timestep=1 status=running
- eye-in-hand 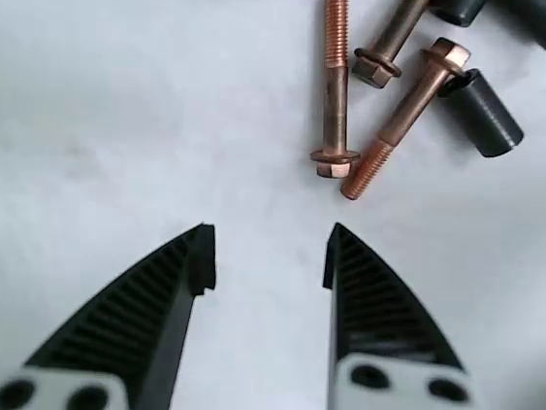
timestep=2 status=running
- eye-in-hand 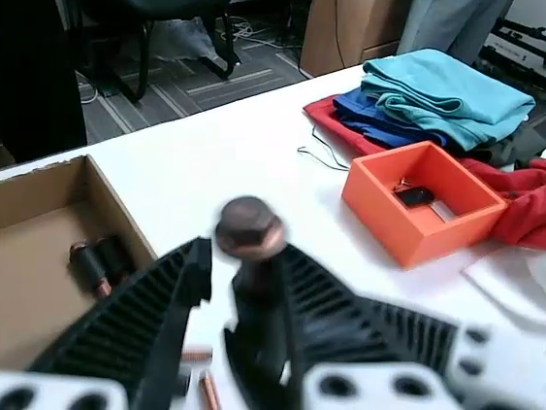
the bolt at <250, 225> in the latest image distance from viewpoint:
0.120 m
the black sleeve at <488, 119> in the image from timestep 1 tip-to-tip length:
0.038 m
